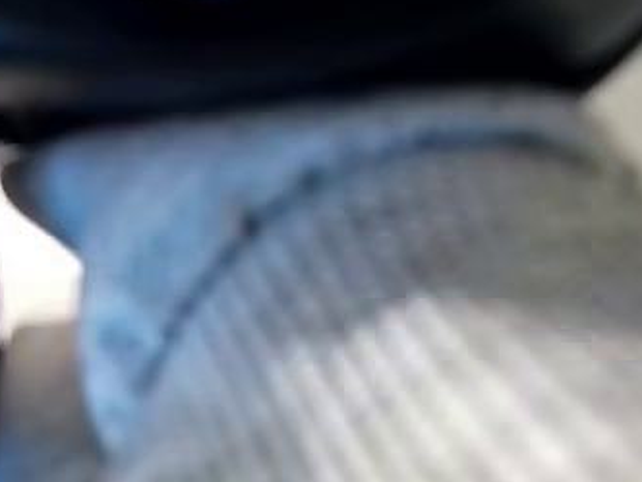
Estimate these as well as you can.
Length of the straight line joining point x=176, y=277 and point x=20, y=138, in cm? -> I get 2.7 centimeters.
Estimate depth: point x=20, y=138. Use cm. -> 6.3 centimeters.
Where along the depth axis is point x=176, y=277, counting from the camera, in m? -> About 0.052 meters from the camera.
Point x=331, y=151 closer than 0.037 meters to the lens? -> no
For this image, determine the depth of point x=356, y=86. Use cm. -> Close to 5.5 centimeters.
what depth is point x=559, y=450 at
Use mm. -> Somewhere near 41 millimeters.
